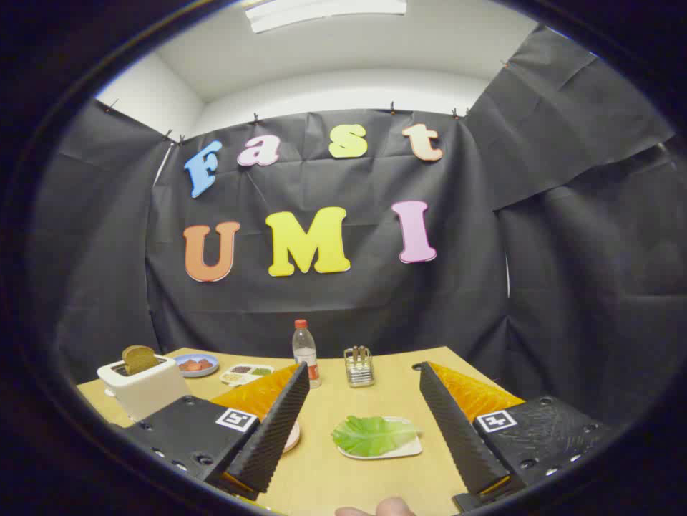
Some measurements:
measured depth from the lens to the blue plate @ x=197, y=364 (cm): 61.6
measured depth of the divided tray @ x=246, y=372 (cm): 61.7
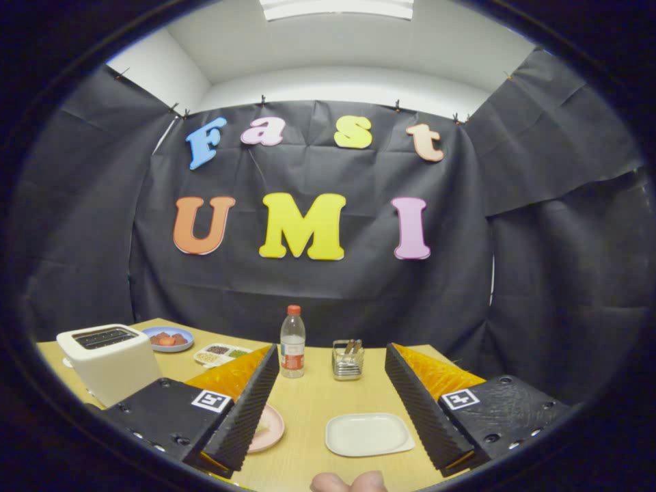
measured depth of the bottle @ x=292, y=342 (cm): 47.7
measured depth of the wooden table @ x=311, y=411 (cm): 32.1
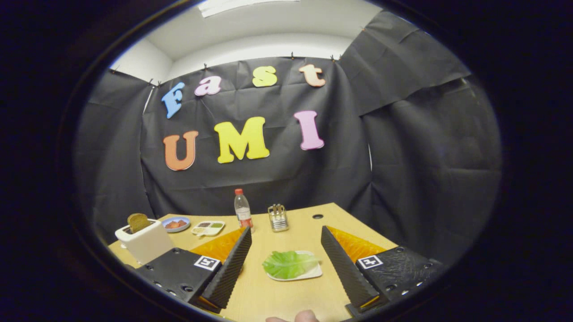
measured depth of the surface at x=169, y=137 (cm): 79.7
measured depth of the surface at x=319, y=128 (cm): 97.1
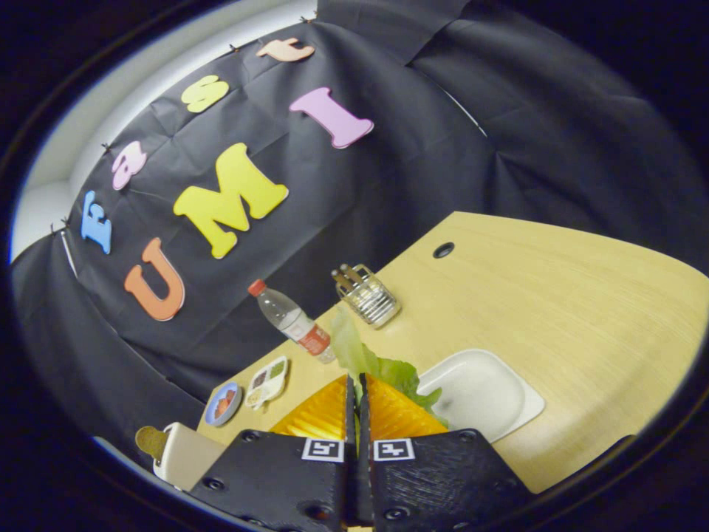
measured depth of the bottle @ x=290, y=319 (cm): 40.9
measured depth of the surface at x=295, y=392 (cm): 41.8
